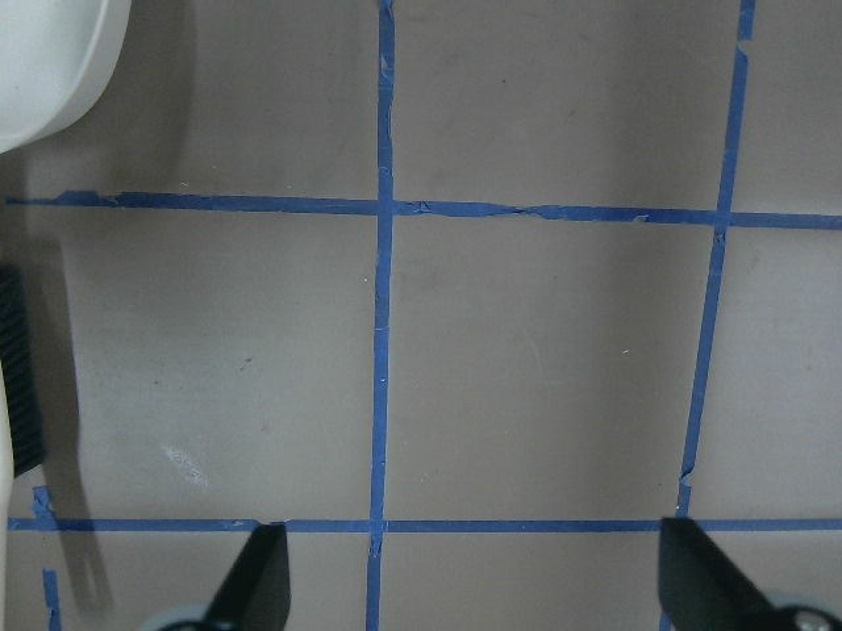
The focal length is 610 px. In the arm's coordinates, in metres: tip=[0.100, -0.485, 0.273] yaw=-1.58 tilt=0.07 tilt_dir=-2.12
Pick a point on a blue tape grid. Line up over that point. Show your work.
Blue tape grid: at (382, 327)
Going straight down, the gripper lands at: (419, 340)
Error right in the image ≈ -0.025 m
Error up in the image ≈ 0.010 m
Image right, in the arm's axes = (cos(yaw), sin(yaw)) = (cos(-1.58), sin(-1.58)) = (-0.009, -1.000)
Image up, in the arm's axes = (-sin(yaw), cos(yaw)) = (1.000, -0.009)
Move = error right × image right + error up × image up = -0.025 × (-0.009, -1.000) + 0.010 × (1.000, -0.009) = (0.010, 0.025) m
New position = tip + move = (0.100, -0.485) + (0.010, 0.025) = (0.110, -0.460) m
Length of the move = √(0.010² + 0.025²) = 0.027 m
Lined up already (within 0.02 m)? 0.027 ≥ 0.02, so no
